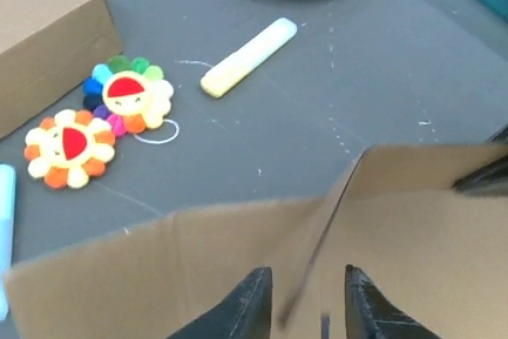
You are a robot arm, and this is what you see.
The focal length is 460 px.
If I tell the robot to shift its gripper leftward in the camera frame, will that help it reach the small colourful toy at (128, 93)? Answer: Yes.
If the arm reached for the image centre instead of the small colourful toy at (128, 93), which way would it need to shift to reach the small colourful toy at (128, 93), left or right? Answer: Left.
